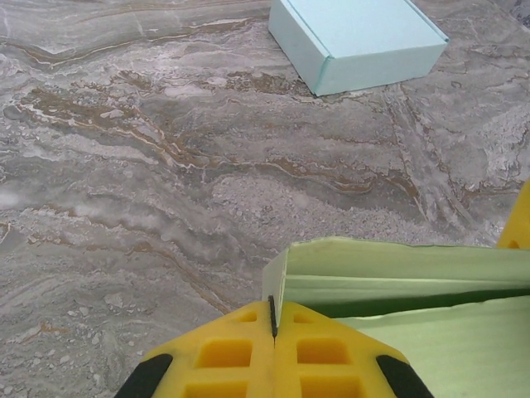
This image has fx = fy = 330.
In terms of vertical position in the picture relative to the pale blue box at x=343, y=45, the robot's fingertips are further down.
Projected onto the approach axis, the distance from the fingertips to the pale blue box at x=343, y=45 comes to 246 mm.
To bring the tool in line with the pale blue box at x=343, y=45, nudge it right.
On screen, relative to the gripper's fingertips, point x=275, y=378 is lower.
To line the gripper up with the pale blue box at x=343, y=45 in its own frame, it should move 61 mm right and 72 mm up.
